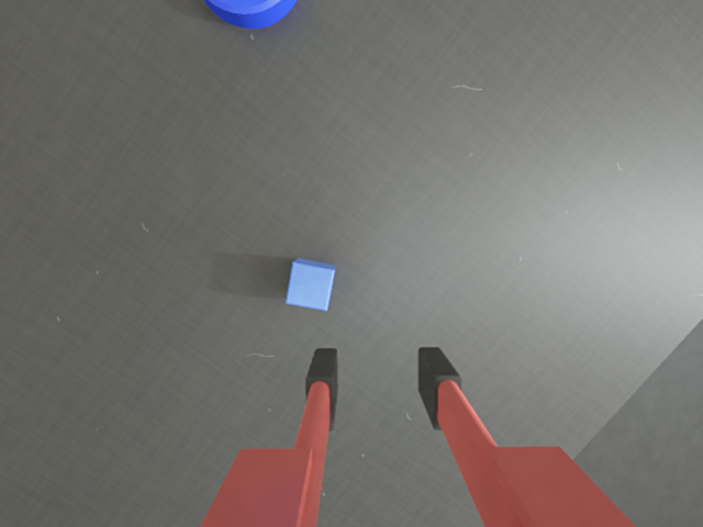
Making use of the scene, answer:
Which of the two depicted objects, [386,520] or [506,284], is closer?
[506,284]

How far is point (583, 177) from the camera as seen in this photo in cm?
27.1

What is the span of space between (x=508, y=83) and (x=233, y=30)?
24.2cm

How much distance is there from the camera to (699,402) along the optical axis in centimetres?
120.1

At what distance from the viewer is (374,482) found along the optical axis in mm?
303

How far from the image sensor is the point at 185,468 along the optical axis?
296 mm

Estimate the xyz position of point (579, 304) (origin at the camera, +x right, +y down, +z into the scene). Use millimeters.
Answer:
(223, 40, 286)

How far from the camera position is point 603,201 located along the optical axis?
0.274 m

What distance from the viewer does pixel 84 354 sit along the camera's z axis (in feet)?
0.914

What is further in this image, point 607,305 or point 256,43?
point 607,305

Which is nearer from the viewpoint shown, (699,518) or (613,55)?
(613,55)

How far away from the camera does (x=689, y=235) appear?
0.919 feet

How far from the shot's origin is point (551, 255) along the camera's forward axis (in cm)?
27.9

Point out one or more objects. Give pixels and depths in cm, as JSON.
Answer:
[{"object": "block", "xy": [310, 283], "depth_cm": 24.1}]

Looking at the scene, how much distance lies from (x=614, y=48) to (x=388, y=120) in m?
0.209

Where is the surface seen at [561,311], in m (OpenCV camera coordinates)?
(0.206, 0.047, 0.286)

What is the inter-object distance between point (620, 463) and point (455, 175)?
168.4 centimetres

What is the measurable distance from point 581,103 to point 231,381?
0.416m
